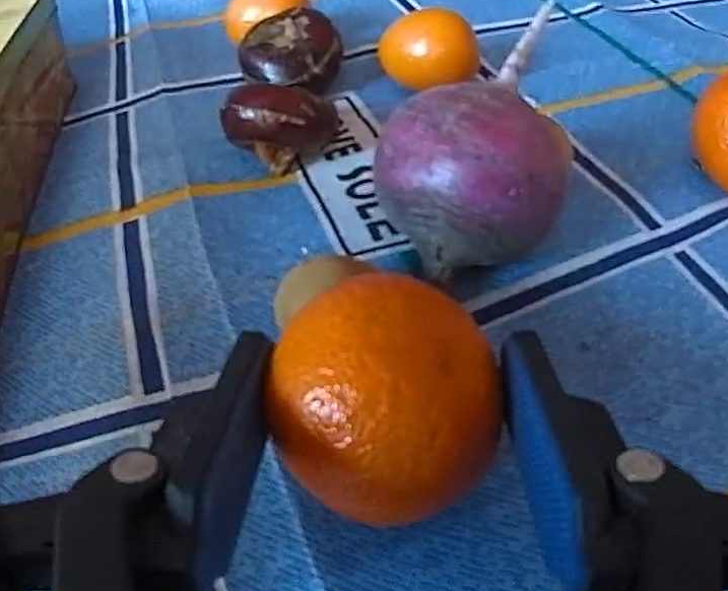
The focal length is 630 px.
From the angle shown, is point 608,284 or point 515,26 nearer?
point 608,284

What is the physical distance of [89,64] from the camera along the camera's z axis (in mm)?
276

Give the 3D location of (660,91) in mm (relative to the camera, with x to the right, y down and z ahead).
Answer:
(131, -86, 241)

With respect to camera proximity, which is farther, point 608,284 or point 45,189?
point 45,189

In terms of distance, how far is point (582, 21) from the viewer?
11.39 inches

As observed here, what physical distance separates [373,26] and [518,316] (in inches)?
7.51

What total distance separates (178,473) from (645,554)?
0.06 metres

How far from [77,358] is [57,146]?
0.12m

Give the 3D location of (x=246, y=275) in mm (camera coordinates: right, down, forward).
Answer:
(-33, -5, 172)

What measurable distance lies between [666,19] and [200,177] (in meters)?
0.27

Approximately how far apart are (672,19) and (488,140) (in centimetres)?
24.5

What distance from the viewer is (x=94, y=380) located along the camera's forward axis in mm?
149

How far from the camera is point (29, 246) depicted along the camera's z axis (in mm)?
185

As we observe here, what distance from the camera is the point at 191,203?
19.5cm

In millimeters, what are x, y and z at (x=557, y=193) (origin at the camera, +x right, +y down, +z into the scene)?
(50, -25, 152)

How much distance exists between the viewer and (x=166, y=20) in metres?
0.30

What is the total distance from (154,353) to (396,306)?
0.249ft

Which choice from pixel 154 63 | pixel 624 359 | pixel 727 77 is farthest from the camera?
pixel 154 63

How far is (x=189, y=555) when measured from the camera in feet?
0.24

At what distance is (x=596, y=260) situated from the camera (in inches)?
6.82

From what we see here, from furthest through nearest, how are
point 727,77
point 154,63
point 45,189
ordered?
point 154,63, point 45,189, point 727,77

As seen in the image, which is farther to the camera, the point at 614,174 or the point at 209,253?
the point at 614,174

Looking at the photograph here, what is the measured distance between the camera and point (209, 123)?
0.747 ft
